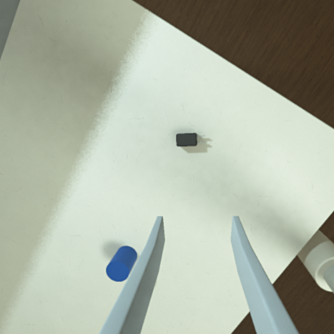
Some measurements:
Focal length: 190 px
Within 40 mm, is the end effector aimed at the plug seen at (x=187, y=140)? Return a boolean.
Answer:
true
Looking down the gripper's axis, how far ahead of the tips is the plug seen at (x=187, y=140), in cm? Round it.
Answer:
26 cm
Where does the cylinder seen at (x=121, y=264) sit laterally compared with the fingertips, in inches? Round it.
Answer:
left by 6 in
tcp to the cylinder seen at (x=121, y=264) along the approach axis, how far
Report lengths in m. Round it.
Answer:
0.18 m
